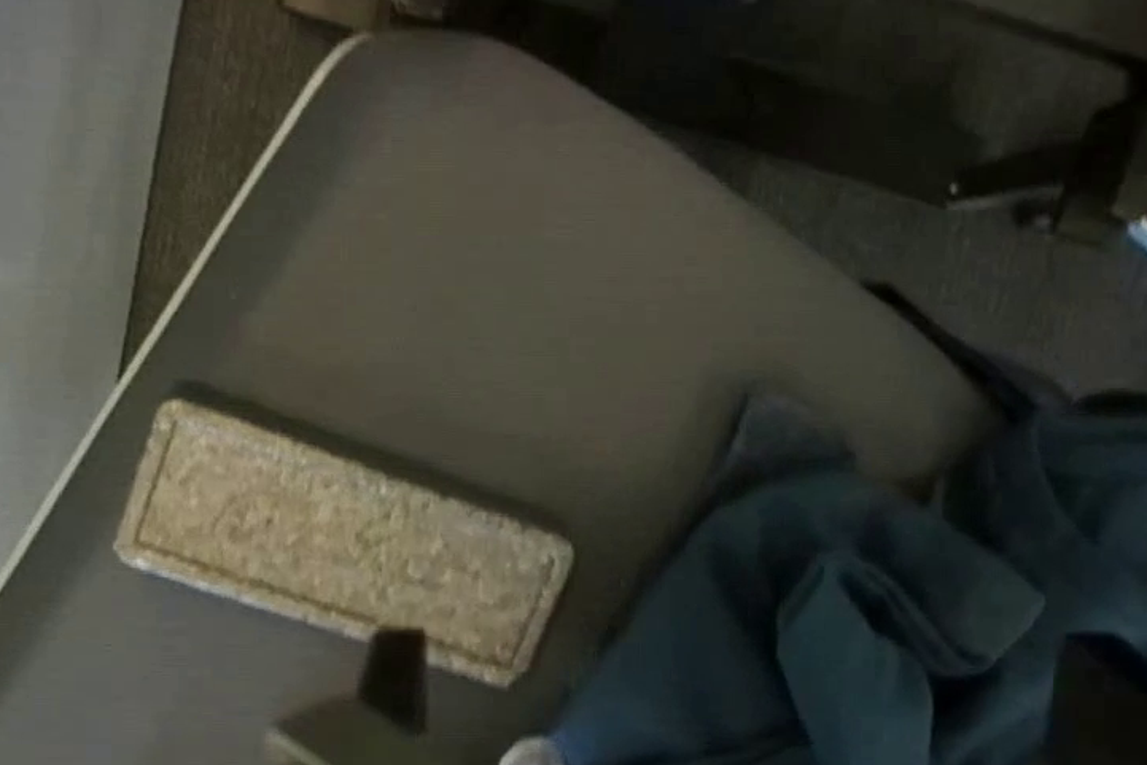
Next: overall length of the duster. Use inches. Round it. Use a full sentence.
The overall length of the duster works out to 5 in.
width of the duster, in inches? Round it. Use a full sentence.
A gripper closing on the duster needs an opening of about 2 in.
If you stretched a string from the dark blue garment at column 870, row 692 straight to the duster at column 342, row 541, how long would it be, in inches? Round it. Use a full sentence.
distance from the dark blue garment to the duster is roughly 6 in
